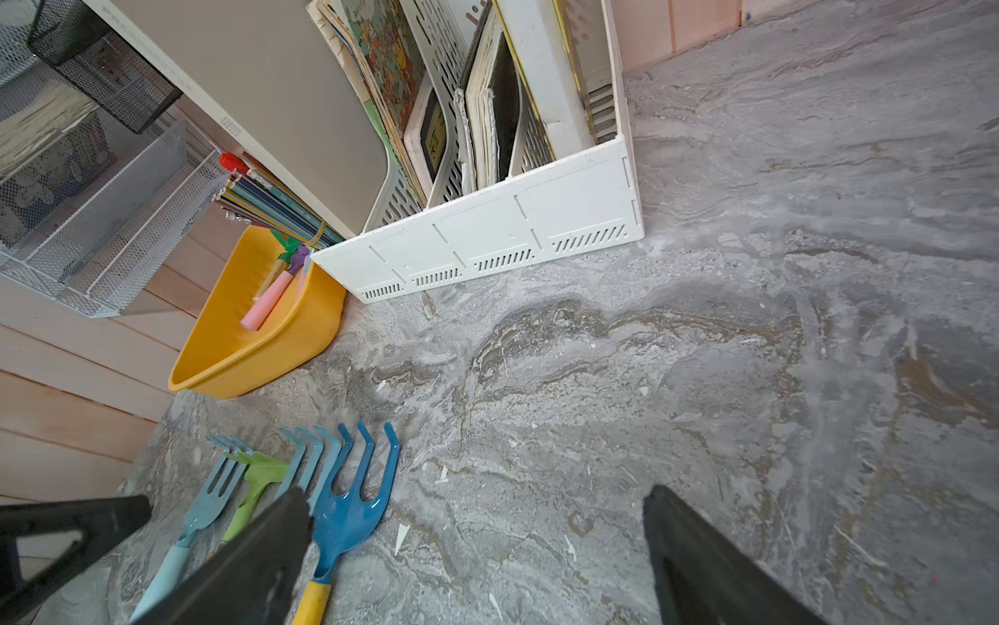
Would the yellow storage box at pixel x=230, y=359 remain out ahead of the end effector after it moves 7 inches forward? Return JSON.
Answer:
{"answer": true}
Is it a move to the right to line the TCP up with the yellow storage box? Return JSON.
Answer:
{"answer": false}
